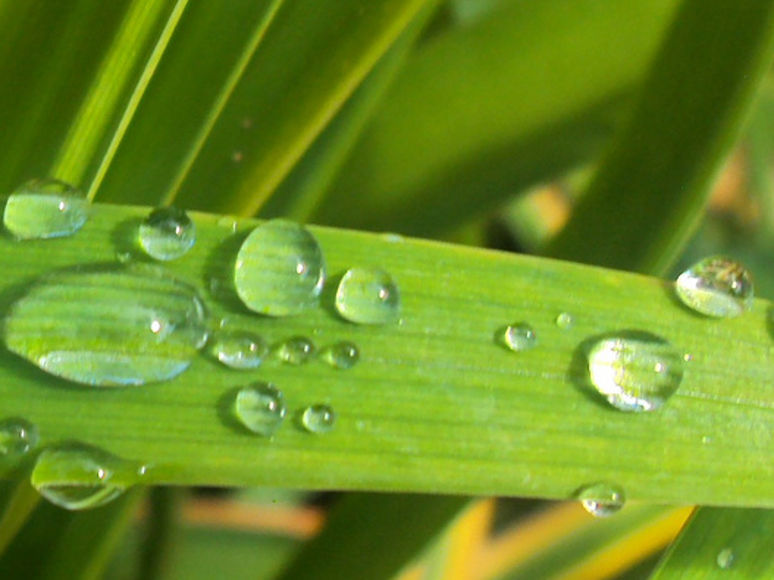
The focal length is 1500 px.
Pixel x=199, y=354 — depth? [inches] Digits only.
3.1

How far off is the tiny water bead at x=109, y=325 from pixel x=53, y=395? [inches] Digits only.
0.2

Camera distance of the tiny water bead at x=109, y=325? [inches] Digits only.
3.1

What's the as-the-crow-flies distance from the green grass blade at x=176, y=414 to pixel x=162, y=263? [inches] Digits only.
0.4

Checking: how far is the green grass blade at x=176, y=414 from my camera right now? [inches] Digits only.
3.1

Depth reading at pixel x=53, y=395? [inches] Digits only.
3.1

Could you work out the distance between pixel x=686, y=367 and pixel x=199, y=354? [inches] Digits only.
1.0

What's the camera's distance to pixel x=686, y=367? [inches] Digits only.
3.1

